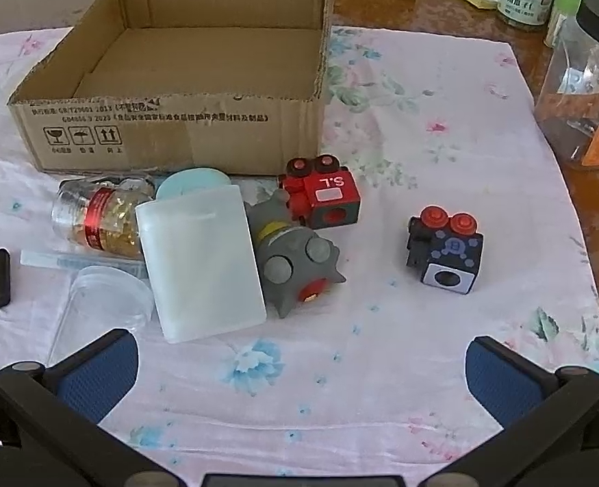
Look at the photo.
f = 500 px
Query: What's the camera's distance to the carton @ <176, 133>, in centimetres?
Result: 36.3
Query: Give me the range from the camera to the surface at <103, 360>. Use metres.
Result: 0.113
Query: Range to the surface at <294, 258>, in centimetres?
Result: 30.8
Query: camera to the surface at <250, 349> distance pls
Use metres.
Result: 0.307
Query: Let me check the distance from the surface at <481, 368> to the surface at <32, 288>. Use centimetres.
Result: 31.6
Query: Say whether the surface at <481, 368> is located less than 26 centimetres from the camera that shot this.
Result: yes
